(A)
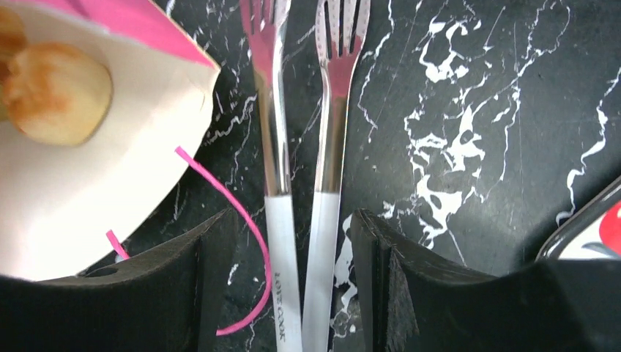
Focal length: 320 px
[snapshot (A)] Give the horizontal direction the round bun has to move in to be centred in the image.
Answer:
Right.
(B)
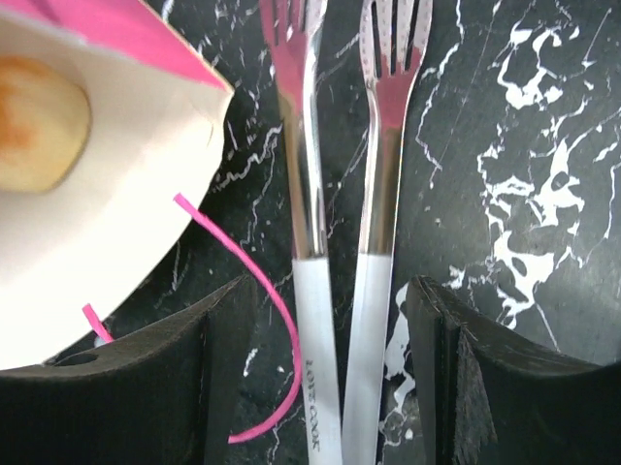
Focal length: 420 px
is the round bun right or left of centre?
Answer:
Left.
